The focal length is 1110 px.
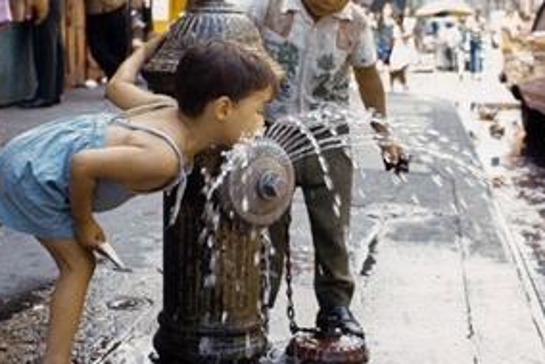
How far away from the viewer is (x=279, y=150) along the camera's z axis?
3.04 meters

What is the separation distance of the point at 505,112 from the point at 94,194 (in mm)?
13108

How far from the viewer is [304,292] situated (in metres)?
4.13

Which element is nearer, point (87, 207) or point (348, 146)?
point (87, 207)

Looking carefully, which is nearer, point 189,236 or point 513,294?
point 189,236

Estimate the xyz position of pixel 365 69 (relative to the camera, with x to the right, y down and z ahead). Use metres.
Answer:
(0.31, -0.37, 3.63)

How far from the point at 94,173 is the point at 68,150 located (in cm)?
18

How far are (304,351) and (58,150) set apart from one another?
0.96 metres

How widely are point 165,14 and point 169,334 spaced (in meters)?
26.7

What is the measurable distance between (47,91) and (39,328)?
727 cm

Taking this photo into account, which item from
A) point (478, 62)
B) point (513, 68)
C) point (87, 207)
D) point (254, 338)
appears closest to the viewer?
point (87, 207)

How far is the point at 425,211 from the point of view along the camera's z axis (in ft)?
19.6

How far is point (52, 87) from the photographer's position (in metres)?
10.5

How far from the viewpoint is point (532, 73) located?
32.8ft

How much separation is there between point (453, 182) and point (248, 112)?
14.7 ft

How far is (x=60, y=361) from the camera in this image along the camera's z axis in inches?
111

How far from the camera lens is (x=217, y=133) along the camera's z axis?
2.79 m

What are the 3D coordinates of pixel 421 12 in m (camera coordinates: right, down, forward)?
(6.56, -7.49, 48.69)

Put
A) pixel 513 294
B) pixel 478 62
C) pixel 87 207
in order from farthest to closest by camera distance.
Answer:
pixel 478 62 → pixel 513 294 → pixel 87 207

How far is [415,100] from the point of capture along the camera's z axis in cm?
1424

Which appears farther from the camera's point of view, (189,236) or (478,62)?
(478,62)

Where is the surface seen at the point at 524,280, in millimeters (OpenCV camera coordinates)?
(1000, 390, 4424)

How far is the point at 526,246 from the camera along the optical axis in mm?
5577
